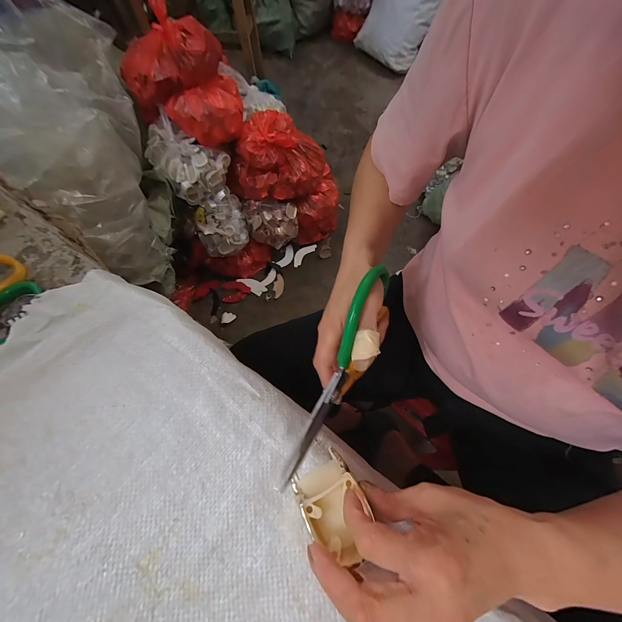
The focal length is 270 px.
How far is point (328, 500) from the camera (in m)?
0.194
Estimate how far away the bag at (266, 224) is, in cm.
100.1
